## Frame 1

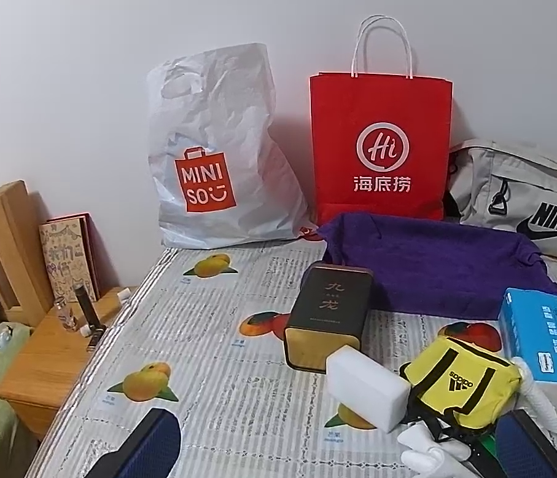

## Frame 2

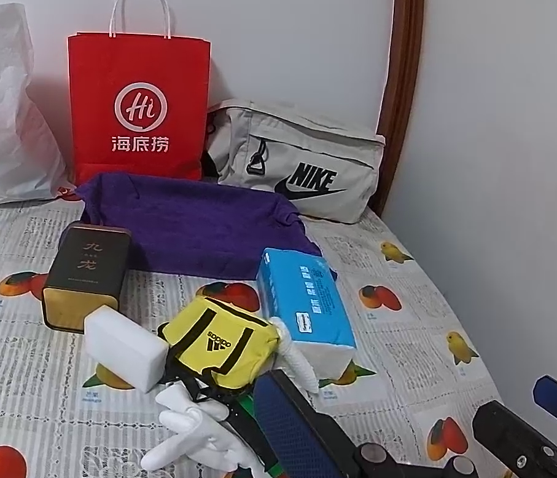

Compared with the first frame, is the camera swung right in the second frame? yes
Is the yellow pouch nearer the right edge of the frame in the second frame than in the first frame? no
